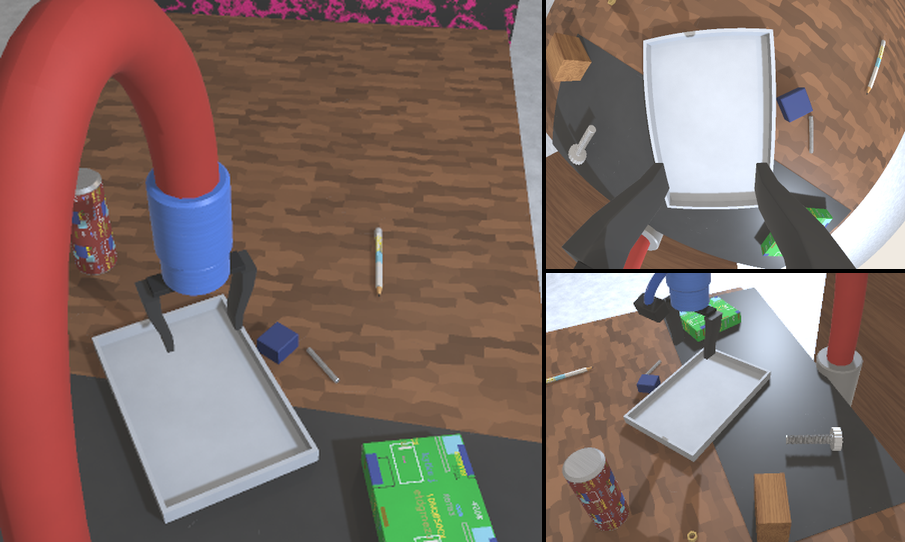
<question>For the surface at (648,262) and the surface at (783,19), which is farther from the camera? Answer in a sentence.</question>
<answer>Of the surface at (648,262) and the surface at (783,19), the one with the larger depth is the surface at (648,262).</answer>
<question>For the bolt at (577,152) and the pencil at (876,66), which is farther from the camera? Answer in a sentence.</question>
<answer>Of the bolt at (577,152) and the pencil at (876,66), the one with the larger depth is the bolt.</answer>
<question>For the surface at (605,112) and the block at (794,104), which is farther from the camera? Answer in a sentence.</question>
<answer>Of the surface at (605,112) and the block at (794,104), the one with the larger depth is the surface at (605,112).</answer>
